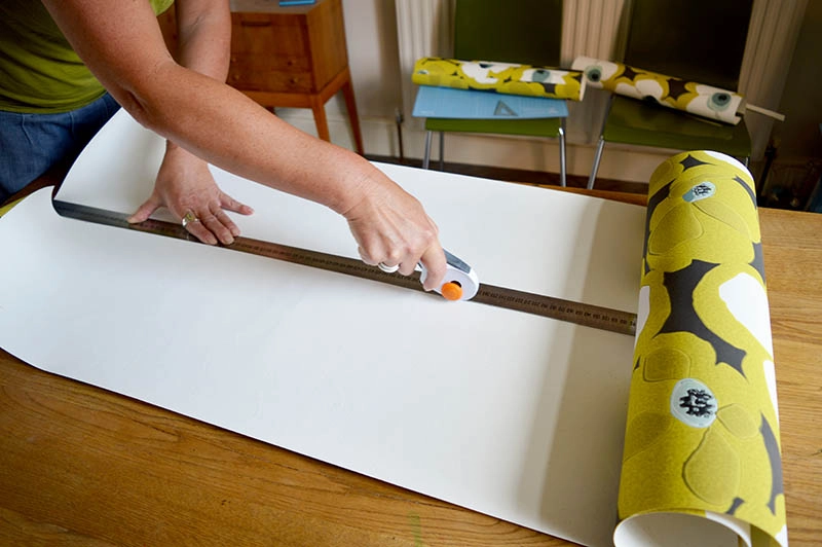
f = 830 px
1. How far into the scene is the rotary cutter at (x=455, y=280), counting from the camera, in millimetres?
~1217 millimetres
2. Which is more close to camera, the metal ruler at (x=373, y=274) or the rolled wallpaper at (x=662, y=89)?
the metal ruler
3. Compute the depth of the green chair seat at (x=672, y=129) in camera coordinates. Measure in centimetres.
~205.5 centimetres
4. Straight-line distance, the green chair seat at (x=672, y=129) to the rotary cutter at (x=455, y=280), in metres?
~1.083 metres
